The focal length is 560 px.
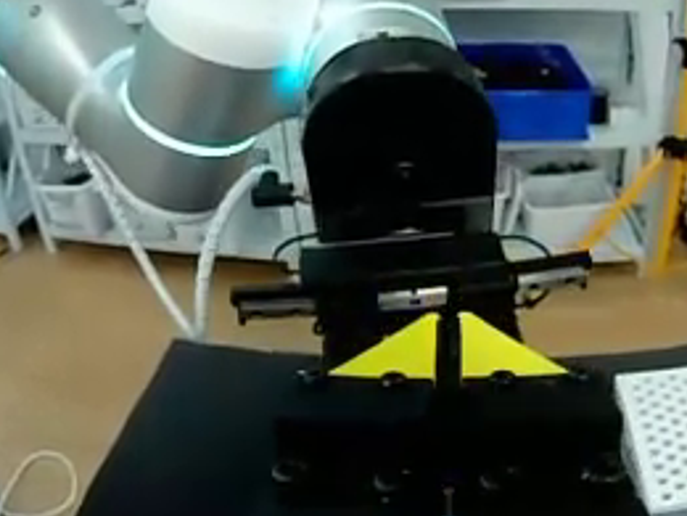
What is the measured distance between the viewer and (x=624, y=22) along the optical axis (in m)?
1.680

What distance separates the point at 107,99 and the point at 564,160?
6.091 ft

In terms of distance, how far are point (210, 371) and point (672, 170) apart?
141.9cm

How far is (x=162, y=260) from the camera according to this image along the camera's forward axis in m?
2.117

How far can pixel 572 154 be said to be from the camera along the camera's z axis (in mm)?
1904

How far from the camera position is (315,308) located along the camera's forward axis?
0.666 feet

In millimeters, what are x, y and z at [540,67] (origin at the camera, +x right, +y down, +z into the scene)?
(658, -631, 1711)

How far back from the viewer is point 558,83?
5.164 feet

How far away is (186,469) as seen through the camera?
1.473 feet

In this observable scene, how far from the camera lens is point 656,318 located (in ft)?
5.169

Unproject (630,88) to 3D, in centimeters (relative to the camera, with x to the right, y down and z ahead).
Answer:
(101.1, -57.3, 171.9)

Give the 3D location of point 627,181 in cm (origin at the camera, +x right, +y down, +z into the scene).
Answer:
(107.0, -26.0, 190.9)

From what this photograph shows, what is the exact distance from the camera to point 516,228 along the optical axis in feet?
5.749

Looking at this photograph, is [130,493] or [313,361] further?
[313,361]

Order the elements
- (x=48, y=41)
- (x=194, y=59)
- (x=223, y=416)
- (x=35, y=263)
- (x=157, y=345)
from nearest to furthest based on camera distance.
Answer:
(x=194, y=59)
(x=48, y=41)
(x=223, y=416)
(x=157, y=345)
(x=35, y=263)

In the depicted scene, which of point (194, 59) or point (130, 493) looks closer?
point (194, 59)

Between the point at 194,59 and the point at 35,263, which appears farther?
the point at 35,263

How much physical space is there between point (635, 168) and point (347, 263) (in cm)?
202.9

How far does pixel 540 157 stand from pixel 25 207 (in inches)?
88.18

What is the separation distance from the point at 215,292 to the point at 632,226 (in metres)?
1.474

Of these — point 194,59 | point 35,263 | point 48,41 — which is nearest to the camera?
point 194,59

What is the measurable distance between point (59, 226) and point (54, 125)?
0.444 m

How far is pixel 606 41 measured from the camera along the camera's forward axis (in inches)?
69.31
